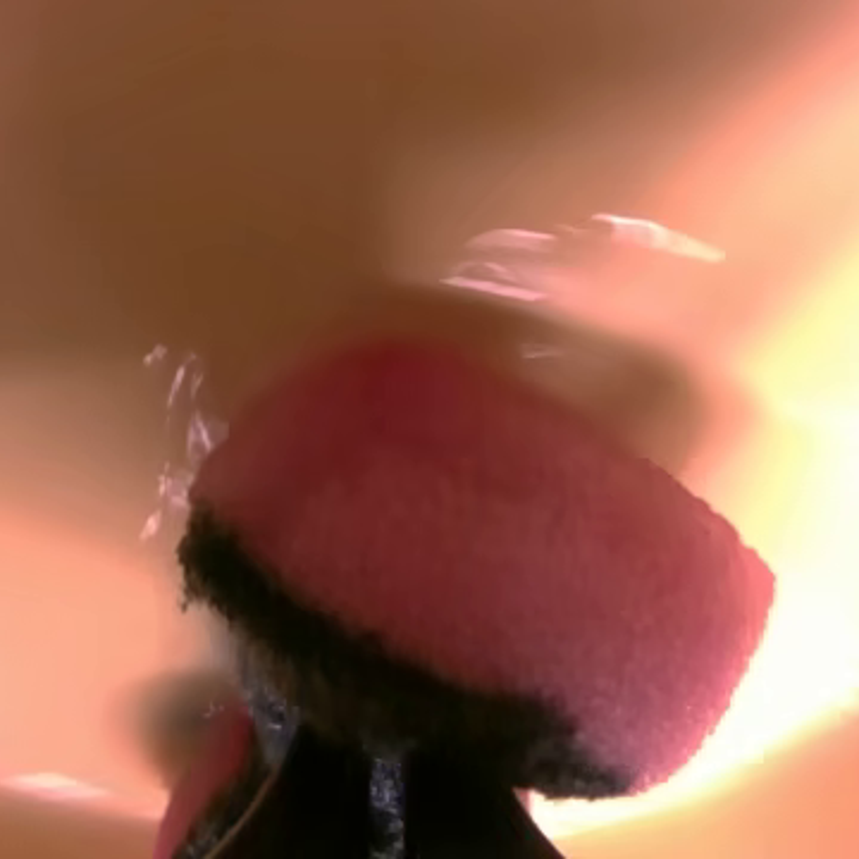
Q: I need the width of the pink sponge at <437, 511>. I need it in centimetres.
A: 2.9 centimetres.
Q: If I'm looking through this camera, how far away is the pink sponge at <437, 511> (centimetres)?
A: 6.7 centimetres.
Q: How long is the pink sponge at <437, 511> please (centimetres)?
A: 5.6 centimetres.
